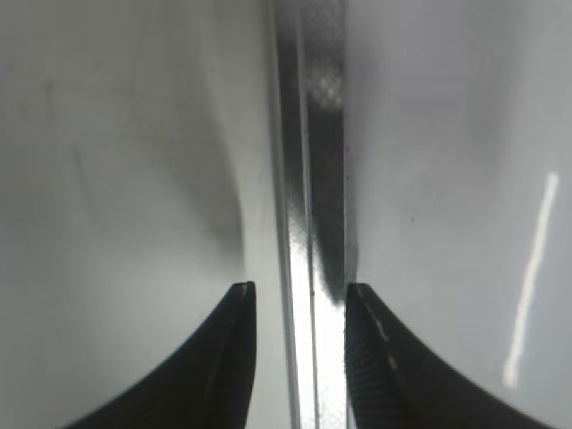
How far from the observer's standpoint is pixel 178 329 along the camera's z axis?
0.145 meters

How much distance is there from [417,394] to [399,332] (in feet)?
0.068

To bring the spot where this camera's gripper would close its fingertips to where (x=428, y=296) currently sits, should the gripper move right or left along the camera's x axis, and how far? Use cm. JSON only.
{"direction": "right", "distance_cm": 4.2}

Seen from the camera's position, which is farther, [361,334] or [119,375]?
[119,375]

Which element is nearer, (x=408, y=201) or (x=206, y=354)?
(x=206, y=354)

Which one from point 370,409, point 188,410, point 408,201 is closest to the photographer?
point 188,410

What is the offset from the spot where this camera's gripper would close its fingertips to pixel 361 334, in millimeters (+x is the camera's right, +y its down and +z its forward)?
(14, -3, -23)

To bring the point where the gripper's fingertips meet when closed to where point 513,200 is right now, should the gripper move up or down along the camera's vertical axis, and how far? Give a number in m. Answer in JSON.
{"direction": "up", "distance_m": 0.033}

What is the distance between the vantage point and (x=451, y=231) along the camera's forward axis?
13.1cm

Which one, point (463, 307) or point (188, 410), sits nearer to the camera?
point (188, 410)

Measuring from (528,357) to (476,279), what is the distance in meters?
0.038

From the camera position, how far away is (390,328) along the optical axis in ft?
0.299

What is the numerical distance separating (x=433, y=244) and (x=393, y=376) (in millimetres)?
66

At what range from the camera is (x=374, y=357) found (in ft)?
0.285

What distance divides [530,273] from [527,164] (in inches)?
1.43

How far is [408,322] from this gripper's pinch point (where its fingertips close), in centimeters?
4.5

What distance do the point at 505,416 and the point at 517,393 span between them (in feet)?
0.363

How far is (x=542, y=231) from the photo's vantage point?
0.131 meters

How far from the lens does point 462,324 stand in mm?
144

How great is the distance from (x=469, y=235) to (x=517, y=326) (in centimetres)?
3.9

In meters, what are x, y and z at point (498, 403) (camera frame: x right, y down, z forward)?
(0.032, 0.031, 0.068)

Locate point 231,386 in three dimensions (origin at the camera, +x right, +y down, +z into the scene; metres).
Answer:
(-0.011, 0.035, 0.083)

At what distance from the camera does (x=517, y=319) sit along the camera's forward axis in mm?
144

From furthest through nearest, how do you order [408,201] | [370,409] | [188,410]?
[408,201] > [370,409] > [188,410]

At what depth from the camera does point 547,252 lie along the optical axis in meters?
0.134

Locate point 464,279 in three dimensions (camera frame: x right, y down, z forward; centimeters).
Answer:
(5.5, 2.4, 13.8)

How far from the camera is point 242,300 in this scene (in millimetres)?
103
